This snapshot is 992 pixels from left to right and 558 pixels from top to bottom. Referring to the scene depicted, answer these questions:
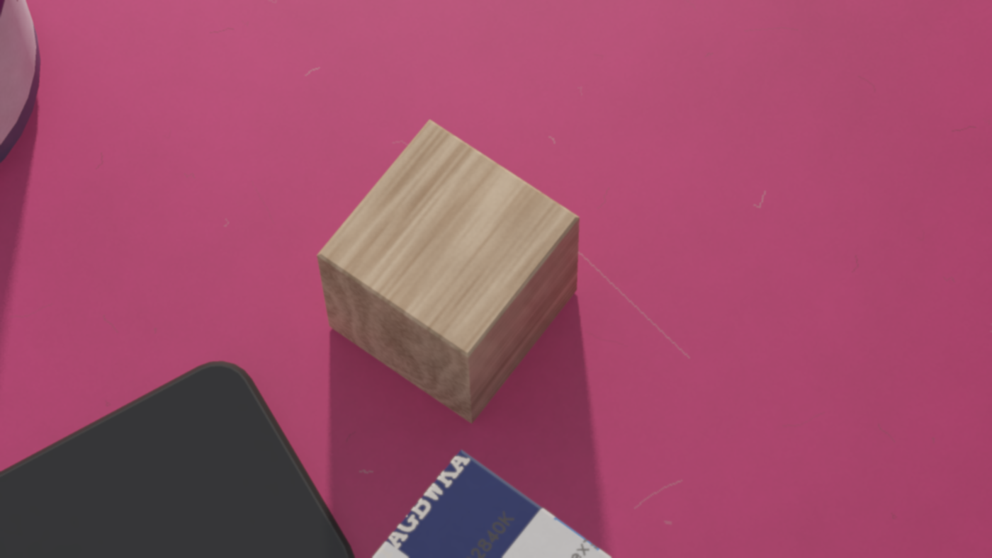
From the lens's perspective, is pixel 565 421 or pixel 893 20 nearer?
pixel 565 421

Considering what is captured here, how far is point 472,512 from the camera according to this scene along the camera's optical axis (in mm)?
617

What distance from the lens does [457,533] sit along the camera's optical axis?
0.615 metres

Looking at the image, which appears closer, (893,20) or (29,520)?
(29,520)

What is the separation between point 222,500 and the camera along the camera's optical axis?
651 millimetres

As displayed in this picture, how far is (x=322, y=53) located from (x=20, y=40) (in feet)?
0.259

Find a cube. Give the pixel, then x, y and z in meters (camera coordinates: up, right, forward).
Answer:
(450,270), at (0.002, -0.011, 0.635)

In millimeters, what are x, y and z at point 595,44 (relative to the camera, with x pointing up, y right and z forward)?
(60, 26, 708)

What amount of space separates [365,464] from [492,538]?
0.192 feet

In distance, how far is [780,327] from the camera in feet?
2.217

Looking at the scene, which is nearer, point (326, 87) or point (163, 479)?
point (163, 479)

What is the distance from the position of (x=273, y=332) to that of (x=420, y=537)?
85 millimetres

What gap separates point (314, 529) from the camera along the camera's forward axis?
0.648 metres

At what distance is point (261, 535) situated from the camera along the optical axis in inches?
25.48

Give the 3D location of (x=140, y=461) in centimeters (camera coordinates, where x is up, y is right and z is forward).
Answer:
(-4.3, -8.4, 65.5)

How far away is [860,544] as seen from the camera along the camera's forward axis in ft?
2.143

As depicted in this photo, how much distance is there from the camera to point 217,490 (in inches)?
25.67

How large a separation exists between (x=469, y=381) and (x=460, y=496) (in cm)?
3.3
